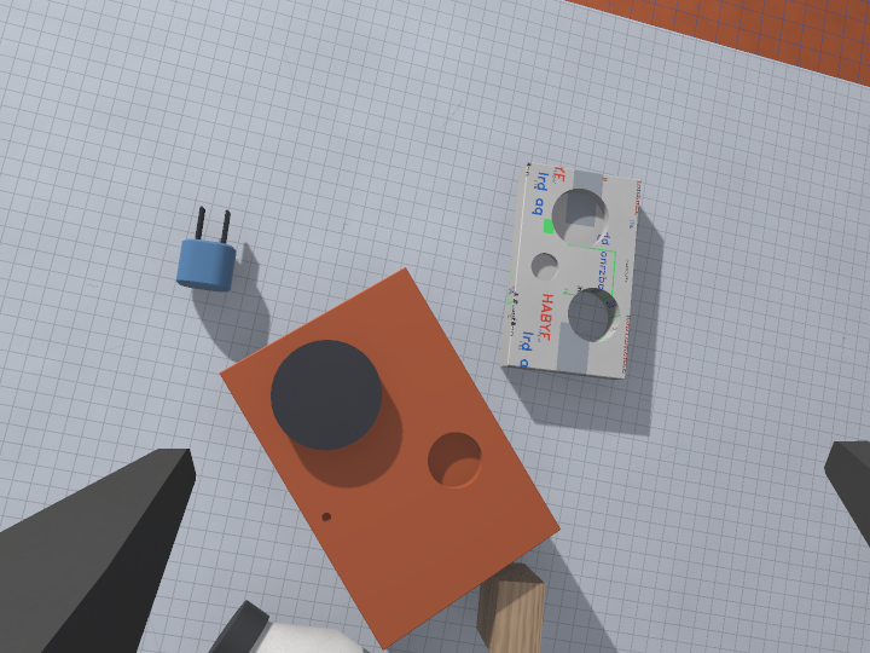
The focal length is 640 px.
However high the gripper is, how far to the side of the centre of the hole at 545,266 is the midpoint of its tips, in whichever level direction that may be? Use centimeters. 11.1
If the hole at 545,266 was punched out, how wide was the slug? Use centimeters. 1.5
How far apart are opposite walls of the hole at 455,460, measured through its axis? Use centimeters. 2.6
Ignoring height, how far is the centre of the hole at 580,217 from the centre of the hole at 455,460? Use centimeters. 14.7
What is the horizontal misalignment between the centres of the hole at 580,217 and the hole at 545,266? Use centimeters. 3.5
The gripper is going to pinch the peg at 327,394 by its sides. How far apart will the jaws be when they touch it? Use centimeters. 4.9
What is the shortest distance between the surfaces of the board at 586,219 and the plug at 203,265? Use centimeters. 14.6
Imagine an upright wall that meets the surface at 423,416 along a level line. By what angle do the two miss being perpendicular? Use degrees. 0
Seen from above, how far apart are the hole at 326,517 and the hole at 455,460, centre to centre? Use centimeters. 6.4
